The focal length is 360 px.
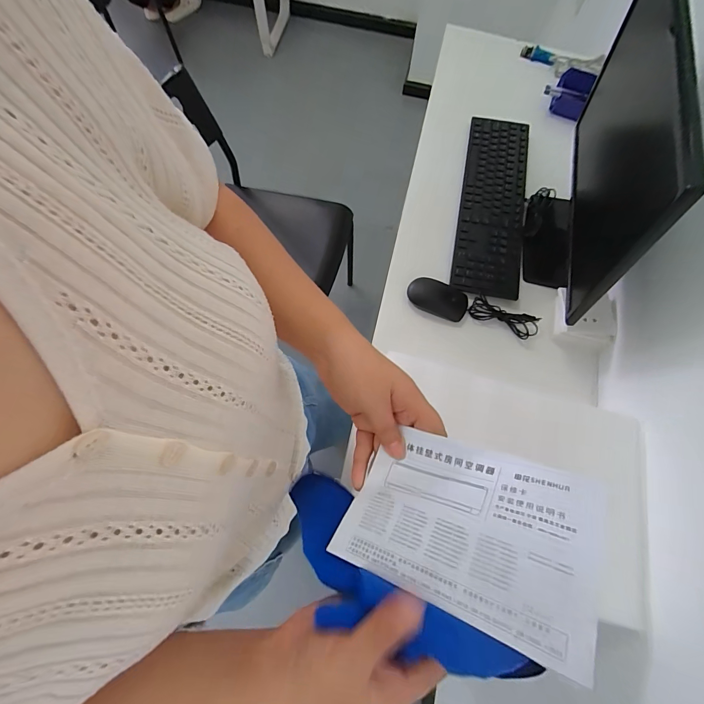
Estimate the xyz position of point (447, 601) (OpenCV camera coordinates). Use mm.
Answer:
(58, 152, 219)

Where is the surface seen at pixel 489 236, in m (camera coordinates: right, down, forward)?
(0.263, -0.221, 0.687)

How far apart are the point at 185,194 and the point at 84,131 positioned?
0.252ft

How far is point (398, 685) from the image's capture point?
0.211 metres

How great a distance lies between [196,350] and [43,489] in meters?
0.083

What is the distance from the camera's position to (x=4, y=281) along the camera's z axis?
12.2 centimetres

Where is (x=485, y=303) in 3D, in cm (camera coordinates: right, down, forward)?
(23.7, -8.5, 63.8)

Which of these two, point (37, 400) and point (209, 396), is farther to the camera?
point (209, 396)

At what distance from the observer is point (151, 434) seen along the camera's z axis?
0.551 ft

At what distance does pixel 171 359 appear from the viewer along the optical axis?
0.583 feet

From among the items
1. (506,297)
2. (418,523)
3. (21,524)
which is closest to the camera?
(21,524)

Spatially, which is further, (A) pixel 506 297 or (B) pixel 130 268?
(A) pixel 506 297

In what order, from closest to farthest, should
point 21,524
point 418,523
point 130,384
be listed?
point 21,524 → point 130,384 → point 418,523

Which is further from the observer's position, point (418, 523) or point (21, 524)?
point (418, 523)

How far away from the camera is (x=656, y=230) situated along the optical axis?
0.374 meters

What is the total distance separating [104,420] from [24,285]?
0.059 metres

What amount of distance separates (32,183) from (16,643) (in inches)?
6.75

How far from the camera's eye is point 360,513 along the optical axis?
0.930 ft

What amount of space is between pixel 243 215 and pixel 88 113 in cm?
19.4

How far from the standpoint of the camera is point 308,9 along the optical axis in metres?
1.866

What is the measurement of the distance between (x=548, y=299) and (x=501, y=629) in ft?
1.954

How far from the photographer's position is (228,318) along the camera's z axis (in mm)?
209

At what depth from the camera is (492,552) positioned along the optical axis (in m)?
0.231
